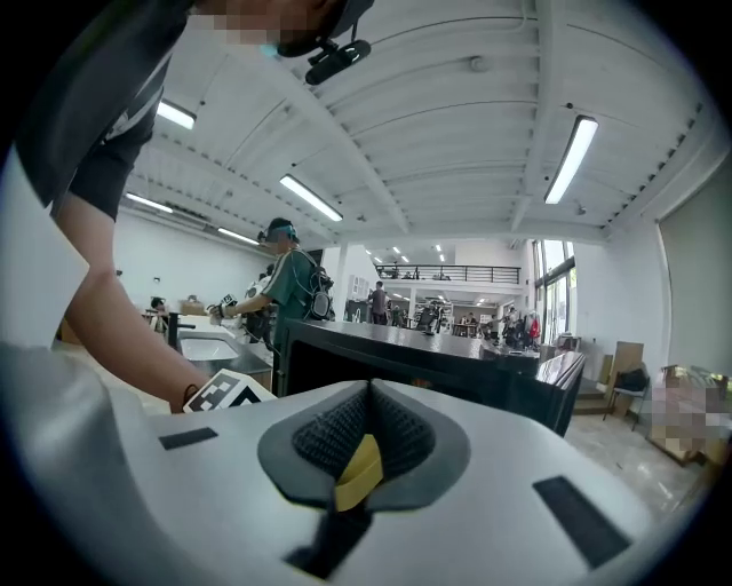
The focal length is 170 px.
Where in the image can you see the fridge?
(400, 359)

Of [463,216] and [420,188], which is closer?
[420,188]

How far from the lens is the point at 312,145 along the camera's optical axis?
172.3 centimetres

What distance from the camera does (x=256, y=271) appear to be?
4.700m

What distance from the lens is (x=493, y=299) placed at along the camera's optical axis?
4.732 meters

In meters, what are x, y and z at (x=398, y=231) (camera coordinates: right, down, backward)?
(0.619, -1.316, -3.518)

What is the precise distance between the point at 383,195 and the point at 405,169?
1.736ft

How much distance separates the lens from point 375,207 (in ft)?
9.873

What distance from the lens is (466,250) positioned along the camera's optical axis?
4.506 m

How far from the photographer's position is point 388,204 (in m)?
2.639

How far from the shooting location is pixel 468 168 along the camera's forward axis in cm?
174.4

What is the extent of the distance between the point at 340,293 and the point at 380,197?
93.72 inches

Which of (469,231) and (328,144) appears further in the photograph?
(469,231)

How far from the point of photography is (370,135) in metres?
1.541

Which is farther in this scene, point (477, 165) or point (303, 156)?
point (303, 156)

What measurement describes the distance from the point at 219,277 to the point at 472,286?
7.214 m

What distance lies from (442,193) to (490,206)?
2.839 feet

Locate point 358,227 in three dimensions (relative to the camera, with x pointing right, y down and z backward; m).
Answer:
(-0.247, -1.540, -3.839)
